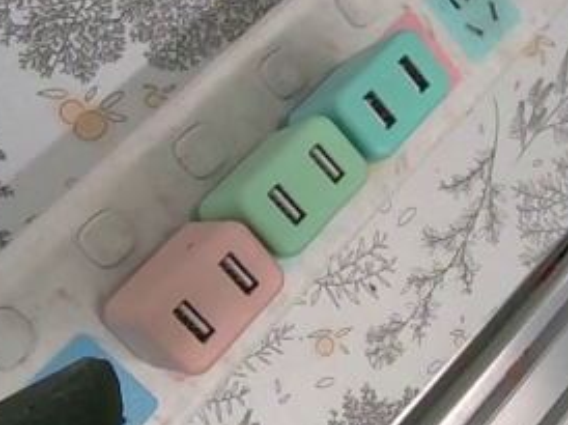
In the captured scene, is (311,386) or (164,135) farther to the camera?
(311,386)

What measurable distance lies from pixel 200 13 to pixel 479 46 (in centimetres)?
10.8

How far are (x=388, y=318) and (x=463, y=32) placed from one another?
0.117 metres

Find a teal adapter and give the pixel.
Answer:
(386, 96)

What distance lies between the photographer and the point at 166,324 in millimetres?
213

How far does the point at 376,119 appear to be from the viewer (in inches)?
9.64

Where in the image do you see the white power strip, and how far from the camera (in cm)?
[100, 220], 25.5 cm

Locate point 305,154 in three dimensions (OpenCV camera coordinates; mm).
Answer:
(7, -16, 235)

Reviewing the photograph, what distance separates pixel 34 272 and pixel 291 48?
0.376ft

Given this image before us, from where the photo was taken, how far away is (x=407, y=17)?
0.308m

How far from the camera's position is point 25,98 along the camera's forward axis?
0.922ft

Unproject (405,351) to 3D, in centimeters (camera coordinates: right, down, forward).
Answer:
(5.0, 5.7, 32.7)

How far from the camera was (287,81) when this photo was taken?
11.20 inches

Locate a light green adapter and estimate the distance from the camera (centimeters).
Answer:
(289, 187), 23.1 centimeters

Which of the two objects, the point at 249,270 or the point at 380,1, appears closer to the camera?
the point at 249,270

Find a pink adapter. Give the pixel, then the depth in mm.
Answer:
(195, 301), 216 mm

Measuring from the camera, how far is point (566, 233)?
0.368m

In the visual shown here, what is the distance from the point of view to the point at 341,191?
238mm

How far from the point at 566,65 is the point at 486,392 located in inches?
6.26

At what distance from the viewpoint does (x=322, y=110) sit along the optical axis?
24.5 cm

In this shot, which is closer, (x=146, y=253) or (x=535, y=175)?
(x=146, y=253)
